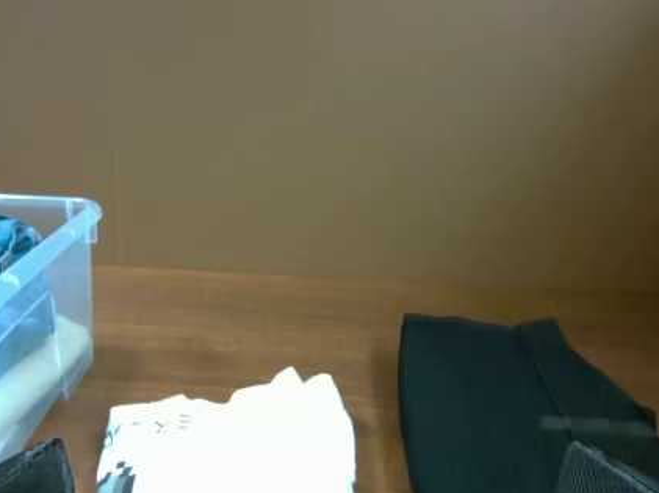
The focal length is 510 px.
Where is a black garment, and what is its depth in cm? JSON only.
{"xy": [506, 398], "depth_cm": 36.3}
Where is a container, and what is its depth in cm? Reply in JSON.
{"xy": [5, 357], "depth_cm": 29.4}
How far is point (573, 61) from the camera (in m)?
0.54
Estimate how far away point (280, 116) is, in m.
0.56
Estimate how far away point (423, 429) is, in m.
0.34
